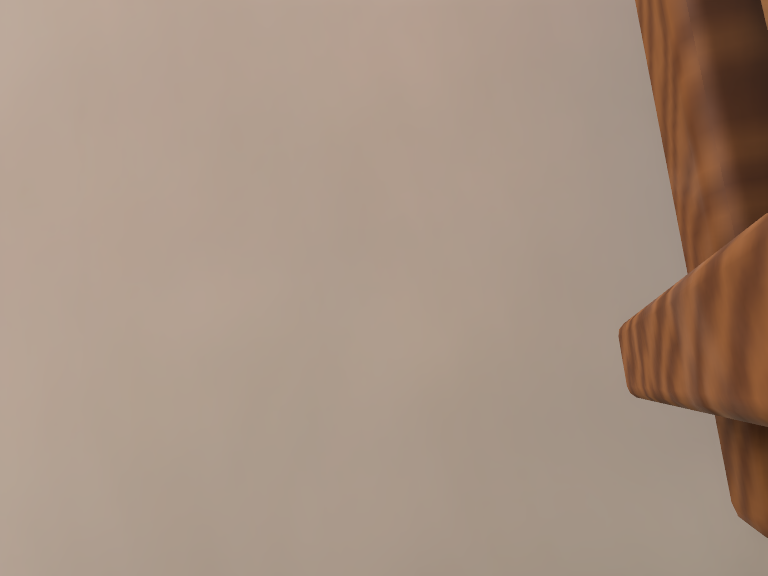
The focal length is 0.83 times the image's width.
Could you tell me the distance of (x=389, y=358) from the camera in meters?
0.352

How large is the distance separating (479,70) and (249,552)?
29.7 centimetres

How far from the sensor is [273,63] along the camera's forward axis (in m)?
0.395

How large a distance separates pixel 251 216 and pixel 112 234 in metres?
0.096

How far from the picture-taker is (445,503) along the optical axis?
1.096 ft

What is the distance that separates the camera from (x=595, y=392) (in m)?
0.323

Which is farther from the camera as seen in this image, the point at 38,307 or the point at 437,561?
the point at 38,307

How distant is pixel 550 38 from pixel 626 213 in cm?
10.6

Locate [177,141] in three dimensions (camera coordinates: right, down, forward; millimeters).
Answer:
(-130, -92, 405)

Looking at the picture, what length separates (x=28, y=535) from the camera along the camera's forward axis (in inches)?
15.50

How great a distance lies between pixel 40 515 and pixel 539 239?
33.9cm

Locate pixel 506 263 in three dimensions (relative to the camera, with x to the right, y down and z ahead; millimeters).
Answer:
(65, -13, 343)

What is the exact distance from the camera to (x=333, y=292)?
0.365 m

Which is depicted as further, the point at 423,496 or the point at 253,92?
the point at 253,92

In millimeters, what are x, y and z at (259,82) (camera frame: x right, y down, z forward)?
(-76, -126, 396)

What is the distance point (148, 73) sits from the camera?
41.8 centimetres

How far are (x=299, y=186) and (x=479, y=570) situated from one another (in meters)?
0.231

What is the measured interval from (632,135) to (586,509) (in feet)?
0.628

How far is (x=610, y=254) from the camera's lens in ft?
1.084

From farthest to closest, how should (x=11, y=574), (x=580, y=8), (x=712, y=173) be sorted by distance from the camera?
(x=11, y=574) → (x=580, y=8) → (x=712, y=173)

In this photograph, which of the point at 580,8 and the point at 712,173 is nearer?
the point at 712,173

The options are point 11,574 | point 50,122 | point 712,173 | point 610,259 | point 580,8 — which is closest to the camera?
point 712,173

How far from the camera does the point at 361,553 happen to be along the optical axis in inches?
13.45
